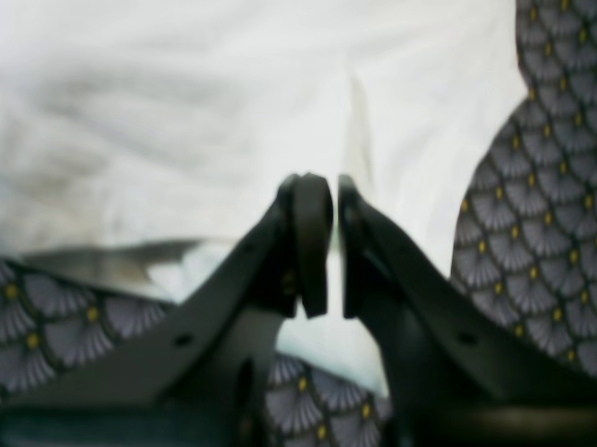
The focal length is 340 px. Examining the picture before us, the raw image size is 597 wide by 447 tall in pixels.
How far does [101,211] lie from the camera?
186 mm

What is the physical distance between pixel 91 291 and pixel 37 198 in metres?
0.054

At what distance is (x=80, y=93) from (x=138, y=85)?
0.029m

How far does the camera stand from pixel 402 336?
7.2cm

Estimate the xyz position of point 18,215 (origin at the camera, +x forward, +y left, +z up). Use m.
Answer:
(0.178, 0.136, 0.004)

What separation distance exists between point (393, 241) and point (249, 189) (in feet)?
0.404

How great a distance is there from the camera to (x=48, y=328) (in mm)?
178

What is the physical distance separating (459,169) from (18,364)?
0.261m

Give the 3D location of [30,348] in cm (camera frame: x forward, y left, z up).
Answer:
(17.6, 13.0, -6.1)

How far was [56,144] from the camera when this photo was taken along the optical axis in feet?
0.621

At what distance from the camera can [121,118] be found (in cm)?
19.4

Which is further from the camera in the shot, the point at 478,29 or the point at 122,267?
the point at 478,29

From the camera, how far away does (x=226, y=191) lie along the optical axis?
19.3 centimetres

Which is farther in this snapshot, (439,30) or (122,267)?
(439,30)

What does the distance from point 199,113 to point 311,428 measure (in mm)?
184

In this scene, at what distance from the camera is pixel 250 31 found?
20.6cm

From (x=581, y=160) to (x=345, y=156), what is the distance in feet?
0.537

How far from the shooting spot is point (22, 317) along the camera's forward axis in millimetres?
178

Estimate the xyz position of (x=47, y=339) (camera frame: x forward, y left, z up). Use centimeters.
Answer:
(17.7, 12.2, -5.7)

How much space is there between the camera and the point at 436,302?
65 mm
